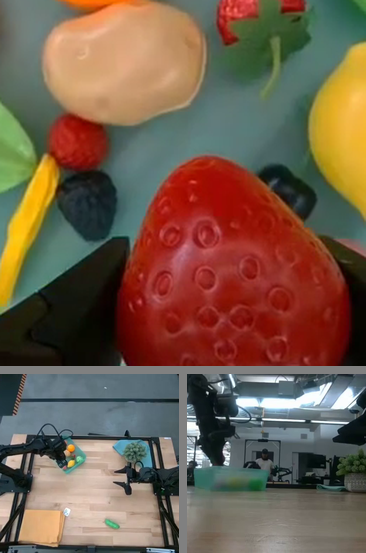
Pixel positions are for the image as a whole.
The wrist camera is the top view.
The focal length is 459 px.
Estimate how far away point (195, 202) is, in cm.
7.8
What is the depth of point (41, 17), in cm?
18.7
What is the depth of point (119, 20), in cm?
14.9
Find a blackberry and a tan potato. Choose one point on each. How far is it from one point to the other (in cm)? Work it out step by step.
Blackberry: at (87, 202), depth ~ 16.9 cm
Tan potato: at (123, 59), depth ~ 15.2 cm
Difference in the image plane ~ 5.1 cm
Depth difference = 16.9 - 15.2 = 1.7 cm
Total distance = sqrt(difference in the image plane**2 + depth difference**2) = sqrt(5.1**2 + 1.7**2) = 5.4 cm
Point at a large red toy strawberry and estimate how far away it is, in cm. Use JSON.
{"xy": [232, 293], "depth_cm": 7.0}
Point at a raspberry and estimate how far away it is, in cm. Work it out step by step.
Pixel: (78, 141)
Edges: (48, 134), (106, 155)
Size in the image = sqrt((106 - 48)**2 + (155 - 134)**2) = 62 px
Actual size ~ 2.3 cm
Distance from the camera = focal length * actual size / size in the image = 459 * 2.3 / 62 = 17.0 cm
